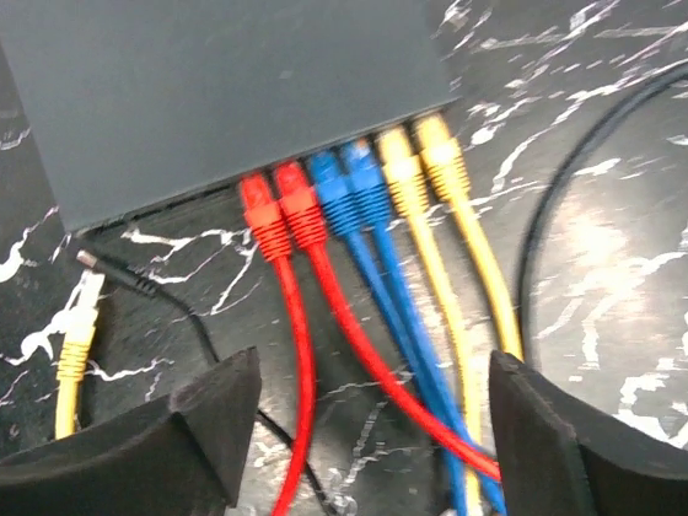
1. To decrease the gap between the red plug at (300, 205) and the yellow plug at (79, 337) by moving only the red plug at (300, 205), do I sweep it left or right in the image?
left
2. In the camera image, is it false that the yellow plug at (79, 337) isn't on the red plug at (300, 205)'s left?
yes
